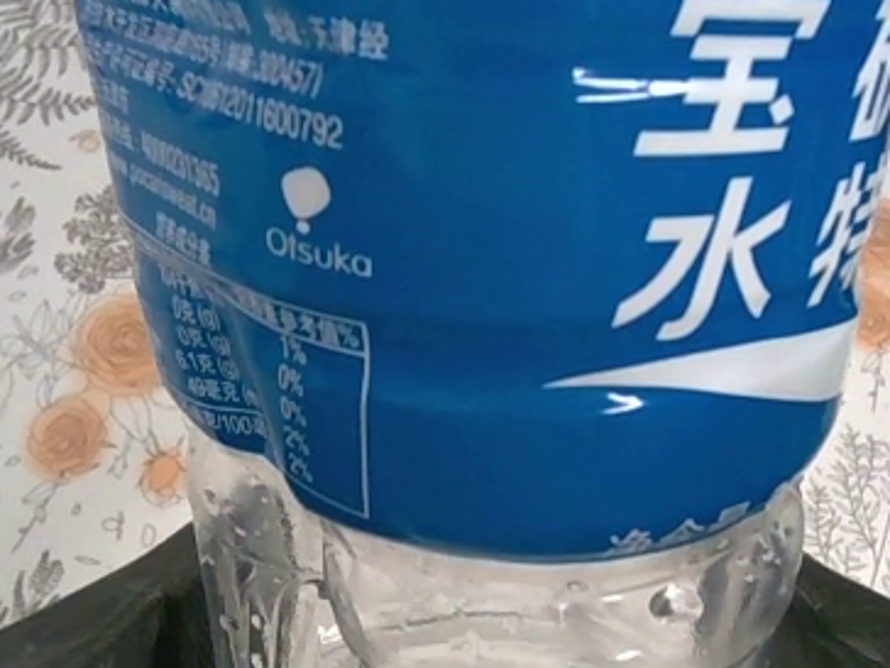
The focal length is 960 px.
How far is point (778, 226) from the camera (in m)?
0.07
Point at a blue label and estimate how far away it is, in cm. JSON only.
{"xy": [497, 103], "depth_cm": 5.5}
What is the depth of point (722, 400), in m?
0.07
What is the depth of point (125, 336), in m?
0.37
